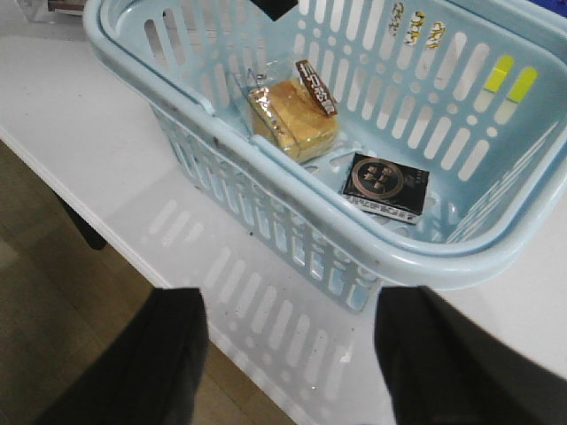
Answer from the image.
Report the depth value at the dark tissue pack. Round it. Answer: roughly 0.40m
Looking at the dark tissue pack, how wide is it? Round it. Answer: roughly 0.07m
Guess how far the bread is from the lens. Round it. Answer: roughly 0.42m
